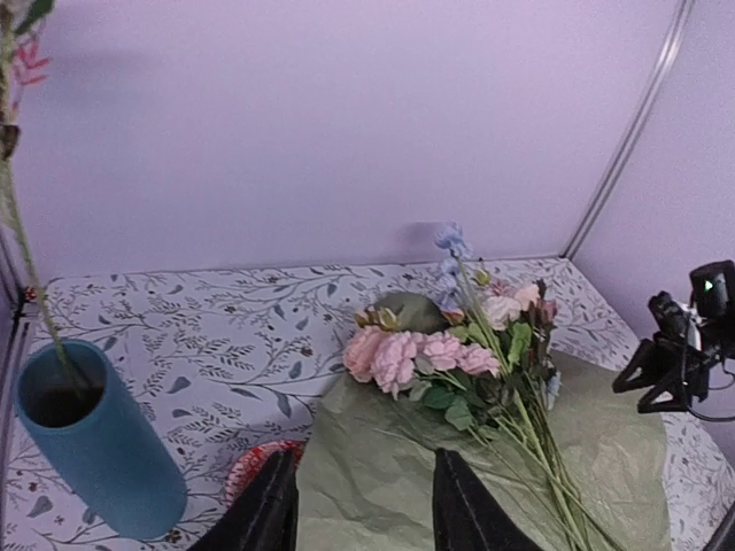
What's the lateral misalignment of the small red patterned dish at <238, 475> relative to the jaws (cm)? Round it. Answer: 12 cm to the left
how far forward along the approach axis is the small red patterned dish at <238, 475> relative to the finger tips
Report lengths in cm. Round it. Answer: 14 cm
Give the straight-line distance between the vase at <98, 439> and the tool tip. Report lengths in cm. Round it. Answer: 18 cm
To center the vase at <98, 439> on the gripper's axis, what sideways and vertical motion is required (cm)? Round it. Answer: 15 cm to the left / 8 cm down
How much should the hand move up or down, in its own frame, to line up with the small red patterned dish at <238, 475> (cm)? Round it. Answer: 22 cm down
